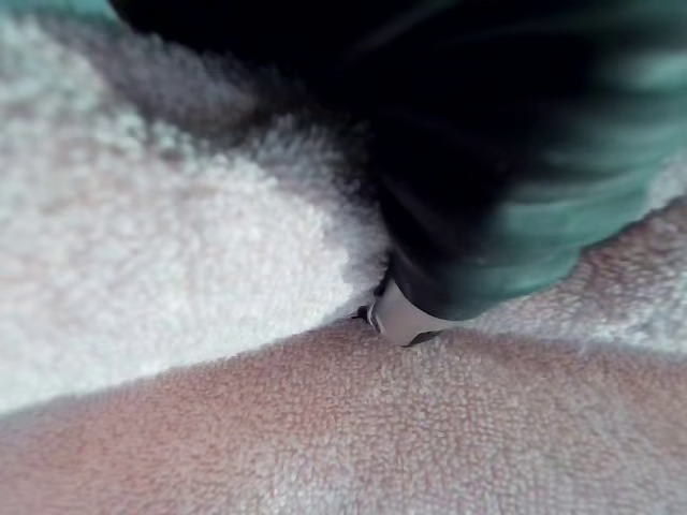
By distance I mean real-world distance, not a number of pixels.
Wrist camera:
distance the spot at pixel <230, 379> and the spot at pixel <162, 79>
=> ~7.8cm.
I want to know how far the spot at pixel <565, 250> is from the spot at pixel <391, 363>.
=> ~5.4cm.
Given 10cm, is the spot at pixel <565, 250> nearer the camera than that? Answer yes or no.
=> Yes.
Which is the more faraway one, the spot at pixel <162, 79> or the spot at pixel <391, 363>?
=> The spot at pixel <391, 363>.
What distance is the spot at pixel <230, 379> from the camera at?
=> ~9.7cm.
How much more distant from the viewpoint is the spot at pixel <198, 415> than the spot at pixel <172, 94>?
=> ~3.2cm.
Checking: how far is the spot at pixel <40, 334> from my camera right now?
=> ~8.8cm.
